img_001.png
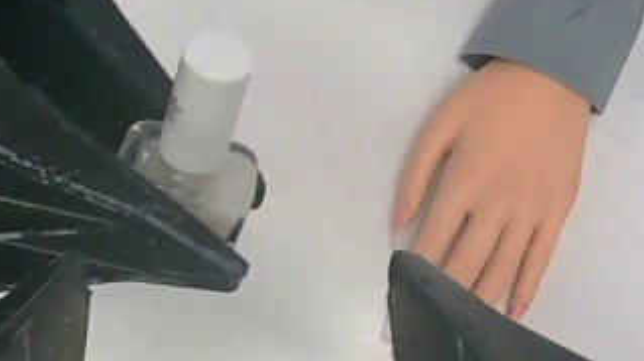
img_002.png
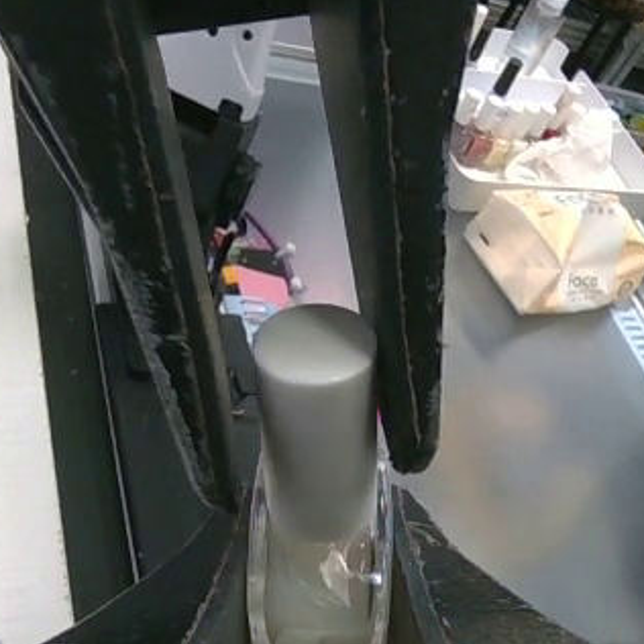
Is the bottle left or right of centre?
right
